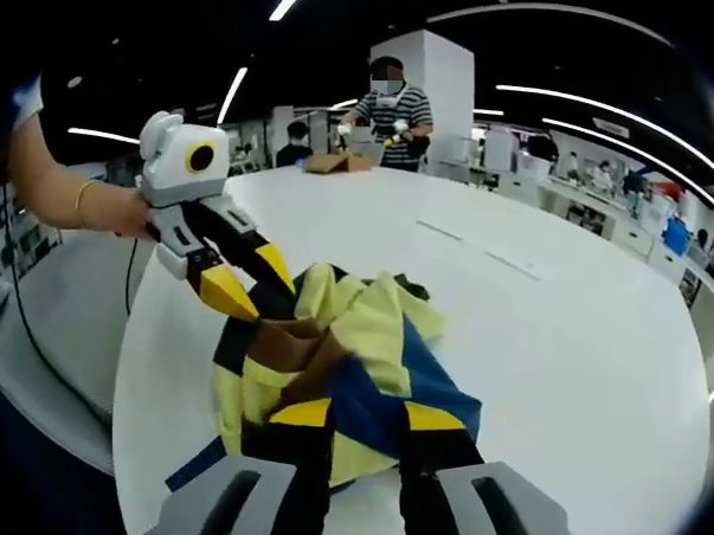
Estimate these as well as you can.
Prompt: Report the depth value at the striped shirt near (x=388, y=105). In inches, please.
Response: Estimated at 51.1 in.

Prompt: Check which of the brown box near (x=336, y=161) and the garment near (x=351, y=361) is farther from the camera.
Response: The farther one is the brown box.

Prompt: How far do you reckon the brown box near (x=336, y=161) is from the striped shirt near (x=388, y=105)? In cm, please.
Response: Roughly 54.5 cm in a straight line.

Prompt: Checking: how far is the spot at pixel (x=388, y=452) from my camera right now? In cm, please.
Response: Approximately 9.5 cm.

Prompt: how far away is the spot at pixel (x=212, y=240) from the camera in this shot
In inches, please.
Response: Approximately 7.8 in.

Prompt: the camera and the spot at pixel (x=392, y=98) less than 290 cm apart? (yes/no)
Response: Yes

